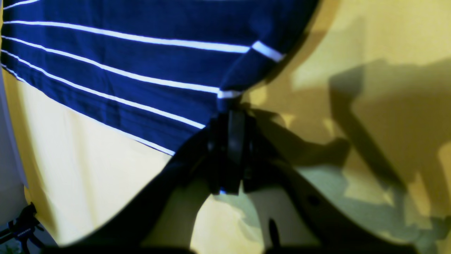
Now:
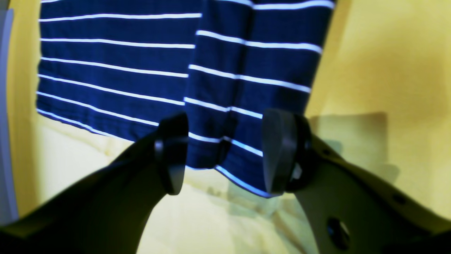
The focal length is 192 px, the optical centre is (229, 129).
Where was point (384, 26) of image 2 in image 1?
out of view
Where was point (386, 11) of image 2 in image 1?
out of view
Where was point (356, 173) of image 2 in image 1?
on the gripper
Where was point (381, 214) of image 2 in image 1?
on the gripper
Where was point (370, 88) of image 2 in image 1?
out of view
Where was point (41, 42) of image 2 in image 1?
out of view
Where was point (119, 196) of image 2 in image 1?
on the gripper
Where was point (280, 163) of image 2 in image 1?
on the gripper
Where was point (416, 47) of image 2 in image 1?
out of view
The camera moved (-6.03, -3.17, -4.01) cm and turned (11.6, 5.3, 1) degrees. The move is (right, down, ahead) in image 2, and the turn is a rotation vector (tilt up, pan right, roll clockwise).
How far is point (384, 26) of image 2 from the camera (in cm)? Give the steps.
Same point in image 1: out of view, so can't triangulate
Depth by eye ≈ 11.2 cm
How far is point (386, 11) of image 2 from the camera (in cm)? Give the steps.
Same point in image 1: out of view, so can't triangulate
Depth by eye ≈ 11.1 cm
